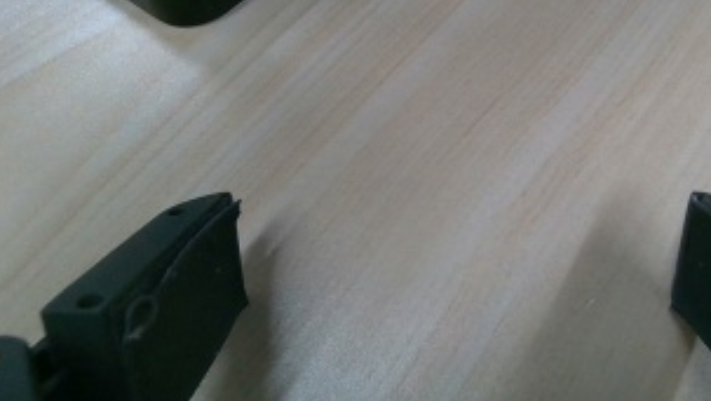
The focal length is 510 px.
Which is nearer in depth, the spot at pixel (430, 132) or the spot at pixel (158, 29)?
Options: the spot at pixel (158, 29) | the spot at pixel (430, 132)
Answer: the spot at pixel (430, 132)
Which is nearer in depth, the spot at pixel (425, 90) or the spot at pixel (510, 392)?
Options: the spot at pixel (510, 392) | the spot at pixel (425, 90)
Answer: the spot at pixel (510, 392)
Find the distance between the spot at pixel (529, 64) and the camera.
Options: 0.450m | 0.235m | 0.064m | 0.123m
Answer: 0.123m
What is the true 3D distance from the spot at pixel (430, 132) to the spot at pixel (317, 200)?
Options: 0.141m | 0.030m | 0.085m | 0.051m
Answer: 0.030m
